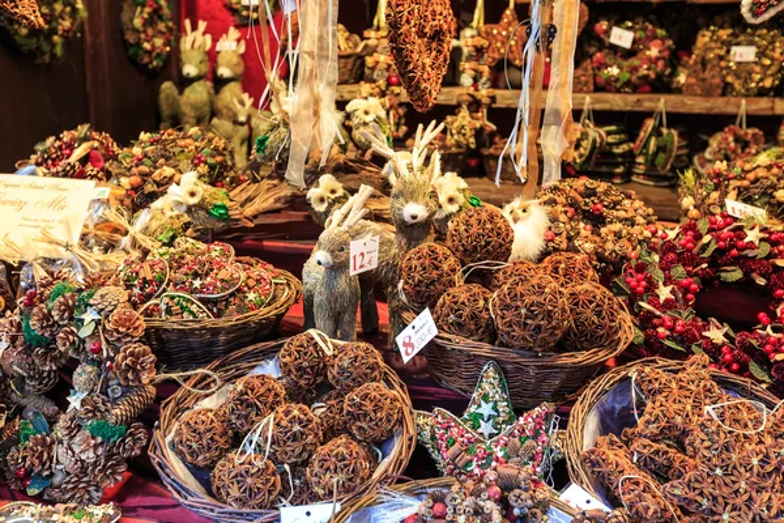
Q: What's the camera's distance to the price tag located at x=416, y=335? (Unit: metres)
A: 1.66
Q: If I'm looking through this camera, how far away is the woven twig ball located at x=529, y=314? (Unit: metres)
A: 1.58
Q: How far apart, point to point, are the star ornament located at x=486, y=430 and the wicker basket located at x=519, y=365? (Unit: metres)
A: 0.11
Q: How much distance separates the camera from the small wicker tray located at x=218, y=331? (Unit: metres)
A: 1.79
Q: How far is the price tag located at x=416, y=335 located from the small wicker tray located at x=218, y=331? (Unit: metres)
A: 0.35
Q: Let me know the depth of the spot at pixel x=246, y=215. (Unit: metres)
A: 2.15
